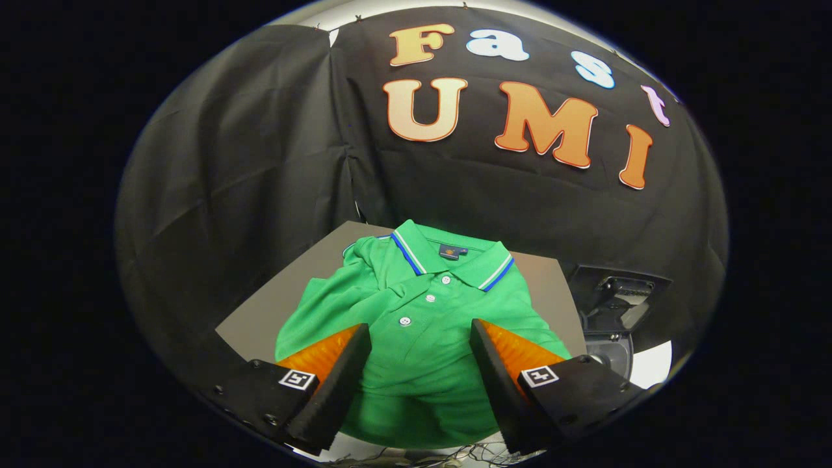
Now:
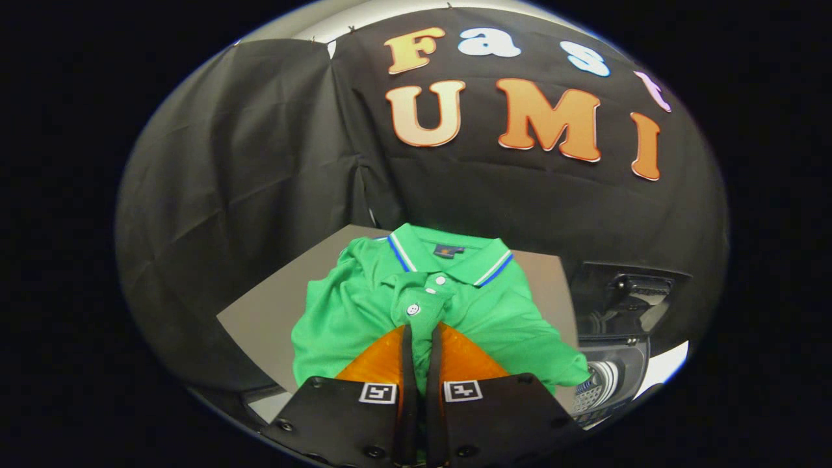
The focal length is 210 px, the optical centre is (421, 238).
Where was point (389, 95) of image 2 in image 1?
[386, 87]
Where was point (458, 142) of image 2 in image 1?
[453, 139]
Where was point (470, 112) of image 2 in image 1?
[469, 111]
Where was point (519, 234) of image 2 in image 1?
[505, 233]
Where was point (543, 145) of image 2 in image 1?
[537, 149]
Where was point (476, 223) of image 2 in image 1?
[462, 221]
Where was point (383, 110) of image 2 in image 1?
[379, 102]
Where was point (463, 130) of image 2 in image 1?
[460, 128]
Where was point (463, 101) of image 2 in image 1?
[463, 99]
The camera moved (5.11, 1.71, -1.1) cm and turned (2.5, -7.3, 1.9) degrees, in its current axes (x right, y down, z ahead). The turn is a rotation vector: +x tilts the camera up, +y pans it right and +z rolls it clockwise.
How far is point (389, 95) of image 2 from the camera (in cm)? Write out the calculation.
In image 1: (386, 87)
Lens distortion: too large to triangulate
Depth by eye ≈ 62.5 cm
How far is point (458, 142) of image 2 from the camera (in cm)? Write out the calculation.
In image 1: (453, 139)
Lens distortion: too large to triangulate
Depth by eye ≈ 68.8 cm
